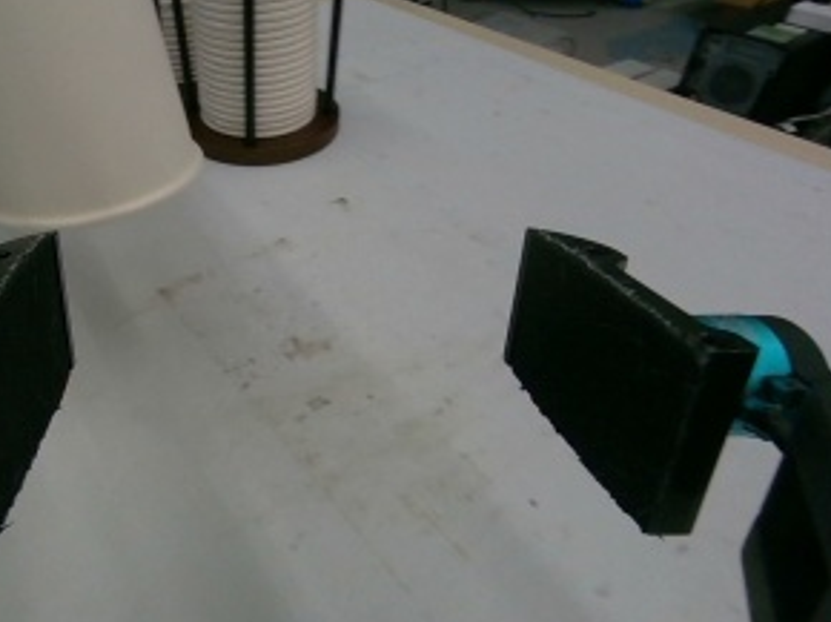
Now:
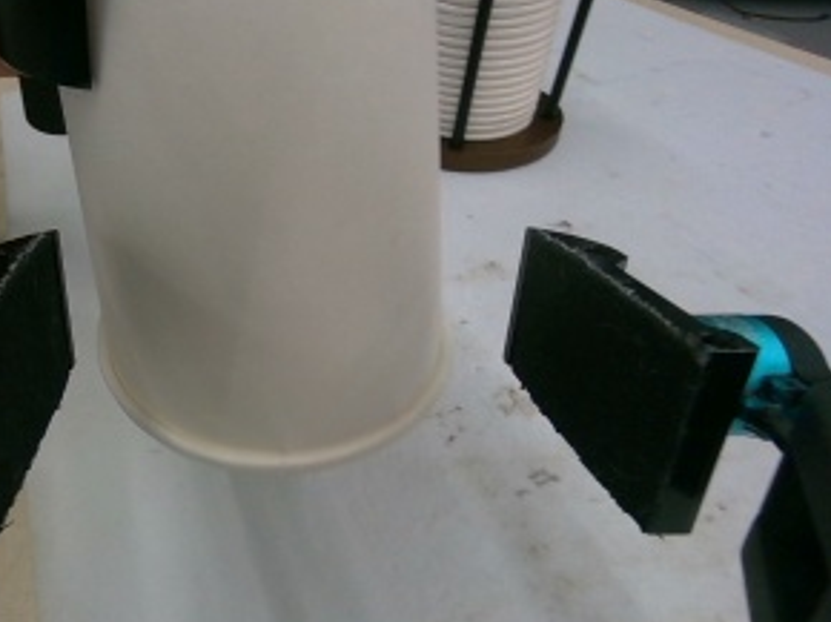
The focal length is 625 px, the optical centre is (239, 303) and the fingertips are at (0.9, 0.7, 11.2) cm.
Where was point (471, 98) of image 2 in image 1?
[254, 101]
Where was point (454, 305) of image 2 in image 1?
[249, 278]
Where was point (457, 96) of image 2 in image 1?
[242, 100]
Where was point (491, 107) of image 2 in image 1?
[274, 108]
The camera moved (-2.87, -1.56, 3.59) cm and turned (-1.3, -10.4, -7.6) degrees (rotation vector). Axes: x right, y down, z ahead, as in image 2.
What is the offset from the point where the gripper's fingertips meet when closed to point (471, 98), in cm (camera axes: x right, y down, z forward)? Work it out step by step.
In image 1: (254, 101)
Lens distortion: small
With the camera's turn undone = (254, 101) rotated by (1.3, 10.4, 7.6) degrees = (398, 91)
Shift in x = 398 - 471 = -73 px
Pixels from centre = 398 - 239 = 159 px
Depth = (focal length * move right - pixels from centre * move ahead) / shift = (625 * (-2.87) - 159 * 3.59) / (-73) = (-1793.75 - 570.81) / (-73) = -2364.56 / (-73) = 32.4 cm
Right of the camera = (x - centre x) * depth / focal length = (471 - 239) * 32.4 / 625 = 12.0 cm
Down from the camera = (y - centre y) * depth / focal length = (98 - 303) * 32.4 / 625 = -10.6 cm
Offset = (right, down, depth) - fingertips = (12.0, -10.6, 32.4) - (0.9, 0.7, 11.2) = (11.1, -11.3, 21.2) cm
Between the fingers? no
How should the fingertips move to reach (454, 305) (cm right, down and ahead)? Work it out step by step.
In image 1: (249, 278)
Lens distortion: small
With the camera's turn undone = (249, 278) rotated by (1.3, 10.4, 7.6) degrees = (368, 272)
Shift in x = 368 - 454 = -86 px
Pixels from centre = 368 - 239 = 129 px
Depth = (focal length * move right - pixels from centre * move ahead) / shift = (625 * (-2.87) - 129 * 3.59) / (-86) = (-1793.75 - 463.11) / (-86) = -2256.86 / (-86) = 26.2 cm
Right of the camera = (x - centre x) * depth / focal length = (454 - 239) * 26.2 / 625 = 9.0 cm
Down from the camera = (y - centre y) * depth / focal length = (305 - 303) * 26.2 / 625 = 0.1 cm
Offset = (right, down, depth) - fingertips = (9.0, 0.1, 26.2) - (0.9, 0.7, 11.2) = (8.1, -0.6, 15.0) cm
Between the fingers? no
